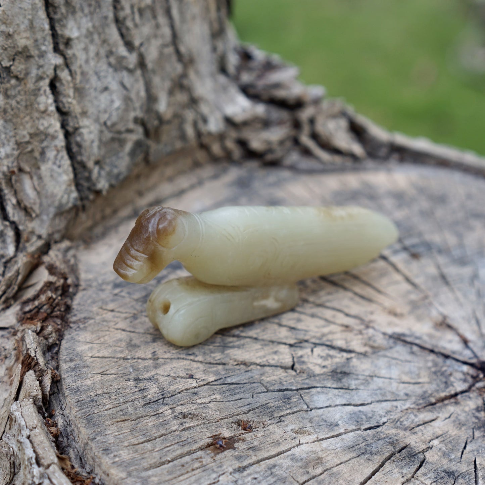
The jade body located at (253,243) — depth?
Depth: 16.0 cm.
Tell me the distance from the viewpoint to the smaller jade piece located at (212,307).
It's 15.8 cm away.
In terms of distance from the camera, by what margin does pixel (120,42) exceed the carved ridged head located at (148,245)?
Around 2.9 cm, I think.
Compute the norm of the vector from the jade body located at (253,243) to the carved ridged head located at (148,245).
It's about 2.5 cm.
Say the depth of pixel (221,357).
Looks like 15.3 cm.
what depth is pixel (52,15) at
15.9 cm, roughly.
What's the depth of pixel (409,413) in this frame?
Its depth is about 14.8 cm.
